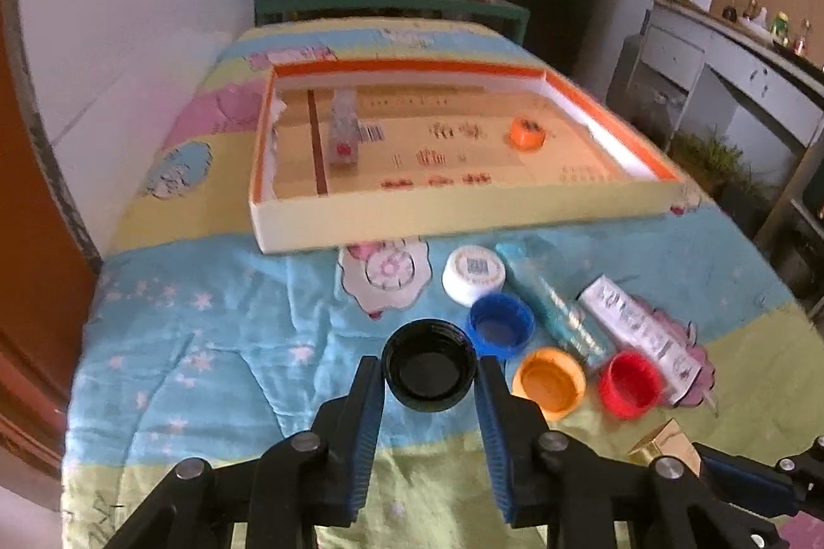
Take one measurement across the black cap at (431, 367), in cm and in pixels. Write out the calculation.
True size ≈ 3.1 cm
Edges: (409, 322), (450, 406)
Size in the image = √((450 - 409)² + (406 - 322)²) = 93 px
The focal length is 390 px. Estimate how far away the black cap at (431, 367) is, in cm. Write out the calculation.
Depth = focal length · true size / size in the image = 390 · 3.1 / 93 = 13.0 cm
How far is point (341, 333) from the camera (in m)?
0.17
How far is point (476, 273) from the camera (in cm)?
18.6
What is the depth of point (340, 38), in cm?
51.0
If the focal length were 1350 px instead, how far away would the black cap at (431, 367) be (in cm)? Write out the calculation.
Depth = focal length · true size / size in the image = 1350 · 3.1 / 93 = 45.0 cm
